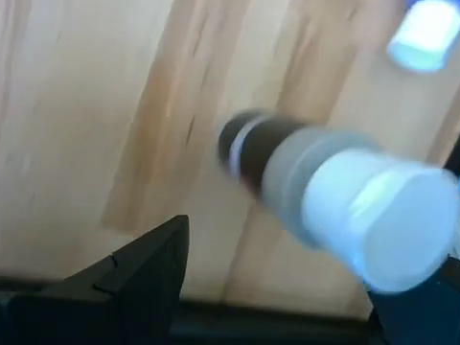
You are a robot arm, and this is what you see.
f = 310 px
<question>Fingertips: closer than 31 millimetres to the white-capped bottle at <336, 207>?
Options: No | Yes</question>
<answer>No</answer>
